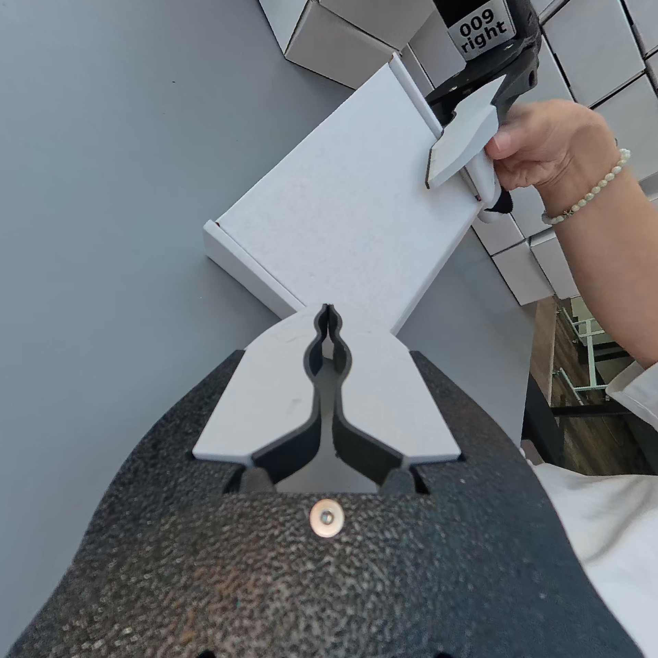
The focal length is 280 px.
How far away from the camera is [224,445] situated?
0.065m

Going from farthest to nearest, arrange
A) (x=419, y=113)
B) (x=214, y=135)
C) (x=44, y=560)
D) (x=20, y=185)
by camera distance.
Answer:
(x=214, y=135) > (x=419, y=113) > (x=20, y=185) > (x=44, y=560)

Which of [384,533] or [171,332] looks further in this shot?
[171,332]

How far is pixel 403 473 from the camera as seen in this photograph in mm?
59

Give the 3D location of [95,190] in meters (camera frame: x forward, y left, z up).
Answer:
(0.146, 0.123, 0.073)

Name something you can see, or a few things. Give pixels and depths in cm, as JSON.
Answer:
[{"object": "grey table", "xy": [107, 178], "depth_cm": 15.1}, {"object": "white box", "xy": [341, 210], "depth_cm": 15.4}]

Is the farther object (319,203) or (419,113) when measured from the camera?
(419,113)

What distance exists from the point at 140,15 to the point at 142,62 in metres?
0.046

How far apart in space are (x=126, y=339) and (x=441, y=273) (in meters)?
0.334

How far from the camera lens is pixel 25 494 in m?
0.102

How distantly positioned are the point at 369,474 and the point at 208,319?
127mm

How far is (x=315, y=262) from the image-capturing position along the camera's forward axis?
0.481 ft

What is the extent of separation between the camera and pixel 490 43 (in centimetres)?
20.9

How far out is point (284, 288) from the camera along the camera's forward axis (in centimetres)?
14.0

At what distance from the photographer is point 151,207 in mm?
161

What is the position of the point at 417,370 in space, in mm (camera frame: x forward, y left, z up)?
(86, -28, -13)

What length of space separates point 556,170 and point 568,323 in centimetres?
473.4

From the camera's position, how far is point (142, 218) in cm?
15.6
